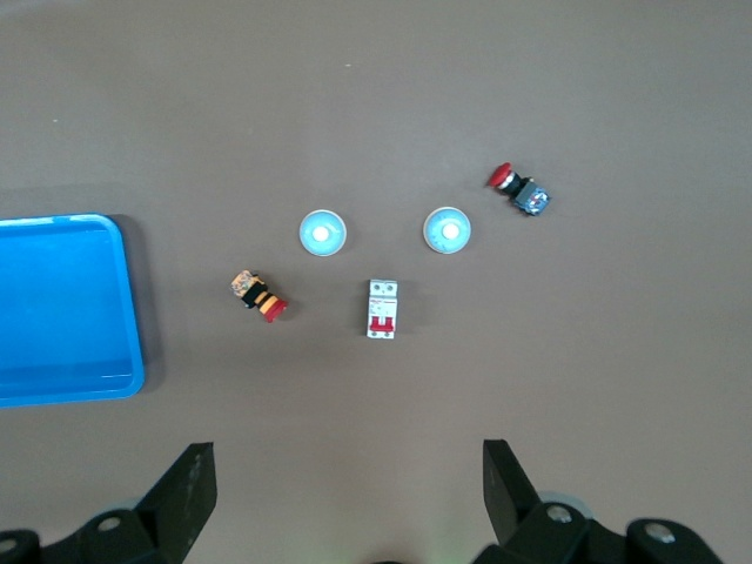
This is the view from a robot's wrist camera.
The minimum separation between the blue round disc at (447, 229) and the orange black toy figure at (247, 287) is 210 mm.
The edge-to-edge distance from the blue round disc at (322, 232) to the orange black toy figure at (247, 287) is 76 mm.
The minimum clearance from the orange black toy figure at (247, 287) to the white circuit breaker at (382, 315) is 117 mm.
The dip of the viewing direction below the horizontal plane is 81°.
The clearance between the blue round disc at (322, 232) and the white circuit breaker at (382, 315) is 62 mm.
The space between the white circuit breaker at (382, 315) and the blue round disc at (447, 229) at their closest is 67 mm.
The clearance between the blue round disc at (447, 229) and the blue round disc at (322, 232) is 104 mm.
